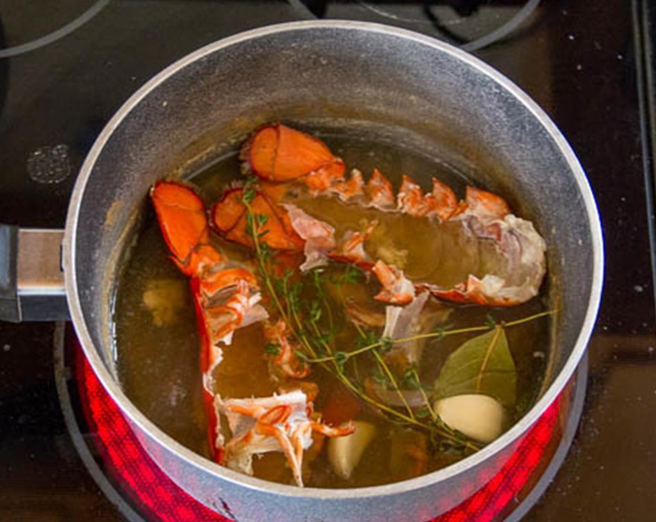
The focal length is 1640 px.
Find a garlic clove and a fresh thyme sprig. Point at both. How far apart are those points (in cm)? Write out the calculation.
Garlic clove: pixel (472, 415), depth ≈ 65.9 cm
Fresh thyme sprig: pixel (326, 346), depth ≈ 66.7 cm
Offset in the image plane ≈ 6.5 cm
Depth offset = 66.7 - 65.9 = 0.8 cm
Total distance = sqrt(offset in the image plane^2 + depth offset^2) = sqrt(6.5^2 + 0.8^2) = 6.5 cm
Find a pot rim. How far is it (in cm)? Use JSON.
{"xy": [331, 492], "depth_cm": 58.1}
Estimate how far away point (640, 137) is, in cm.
74.4
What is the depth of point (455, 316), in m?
0.688
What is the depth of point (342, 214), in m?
0.705
